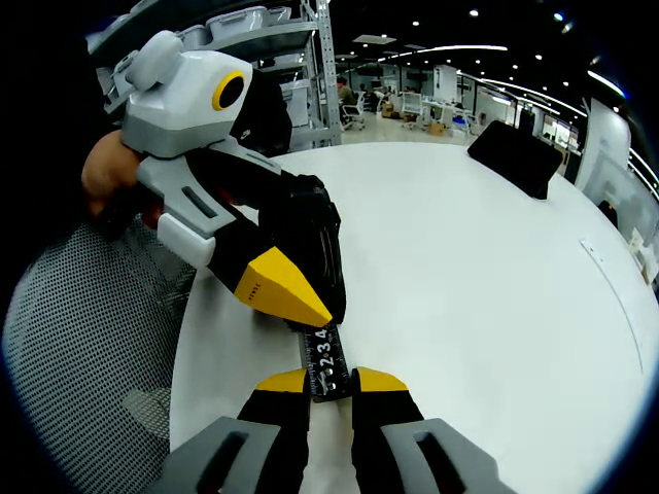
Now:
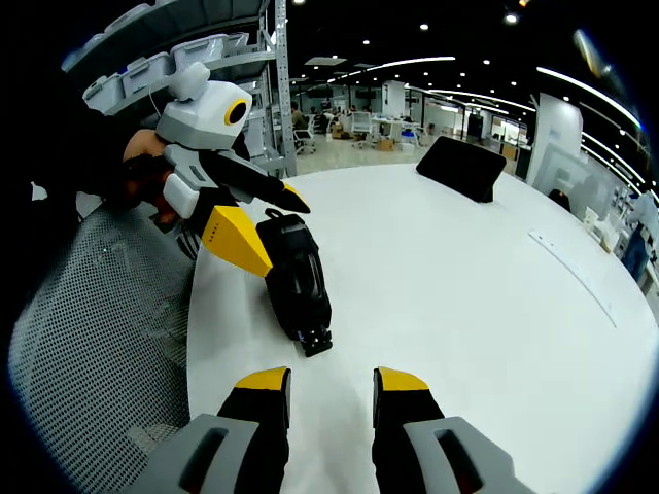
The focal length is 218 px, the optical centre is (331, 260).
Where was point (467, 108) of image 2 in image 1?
[520, 102]
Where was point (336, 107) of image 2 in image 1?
[386, 86]
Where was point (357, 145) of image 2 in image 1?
[407, 126]
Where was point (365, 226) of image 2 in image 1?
[404, 204]
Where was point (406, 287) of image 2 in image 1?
[443, 284]
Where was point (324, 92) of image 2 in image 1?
[375, 70]
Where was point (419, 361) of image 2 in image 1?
[441, 385]
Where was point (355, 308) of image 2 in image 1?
[377, 301]
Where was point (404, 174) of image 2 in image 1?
[453, 156]
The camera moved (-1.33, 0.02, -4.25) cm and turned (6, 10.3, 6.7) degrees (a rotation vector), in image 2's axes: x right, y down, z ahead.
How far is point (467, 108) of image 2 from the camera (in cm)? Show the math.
Same point in image 1: (520, 102)
Lens distortion: too large to triangulate
Depth ≈ 420.6 cm
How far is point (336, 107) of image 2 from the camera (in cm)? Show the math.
Same point in image 1: (386, 86)
Lens distortion: too large to triangulate
Depth ≈ 493.2 cm
